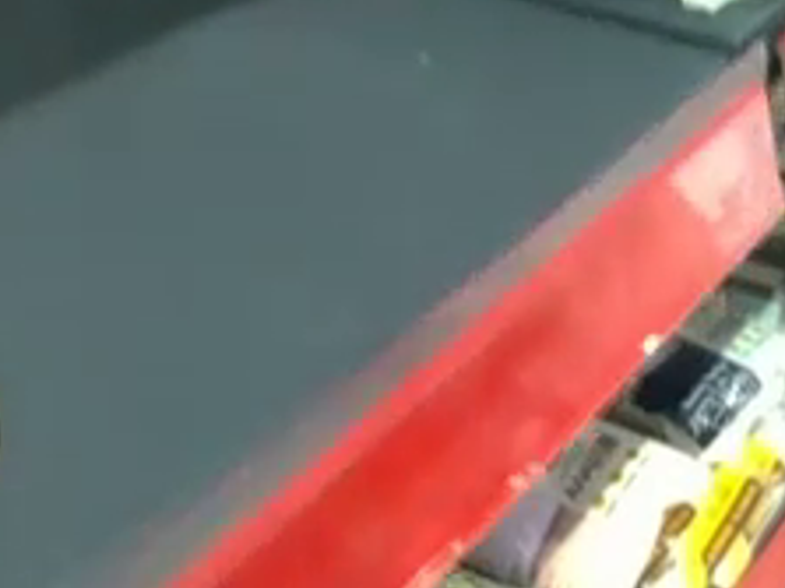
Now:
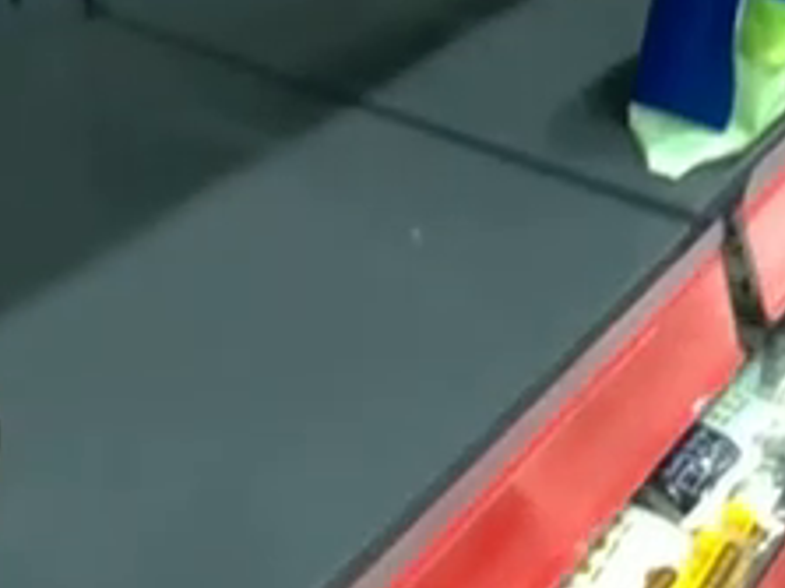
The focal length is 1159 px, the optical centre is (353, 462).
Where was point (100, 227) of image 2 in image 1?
[73, 57]
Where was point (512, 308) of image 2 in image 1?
[533, 126]
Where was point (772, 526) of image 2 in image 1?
out of view
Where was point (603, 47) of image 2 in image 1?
out of view
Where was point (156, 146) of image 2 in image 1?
out of view
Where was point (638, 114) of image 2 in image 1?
out of view
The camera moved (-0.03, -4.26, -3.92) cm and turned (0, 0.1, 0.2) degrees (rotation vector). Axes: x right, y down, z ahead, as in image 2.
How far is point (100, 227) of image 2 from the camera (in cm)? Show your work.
Same point in image 1: (73, 57)
Lens distortion: small
Corrected for the turn = (73, 57) rotated by (0, -0.1, -0.2) degrees = (69, 58)
Parallax in y = 58 − 227 = -169 px
Pixels from centre = 58 − 462 = -404 px
Depth = (focal length × move down − pixels from centre × move ahead) / parallax = (1159 × (-4.26) − (-404) × (-3.92)) / (-169) = (-4937.34 − 1583.68) / (-169) = -6521.02 / (-169) = 38.6 cm
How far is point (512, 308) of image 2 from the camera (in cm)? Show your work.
Same point in image 1: (533, 126)
Lens distortion: small
Corrected for the turn = (533, 126) rotated by (0, -0.1, -0.2) degrees = (530, 125)
Parallax in y = 125 − 308 = -183 px
Pixels from centre = 125 − 462 = -337 px
Depth = (focal length × move down − pixels from centre × move ahead) / parallax = (1159 × (-4.26) − (-337) × (-3.92)) / (-183) = (-4937.34 − 1321.04) / (-183) = -6258.38 / (-183) = 34.2 cm
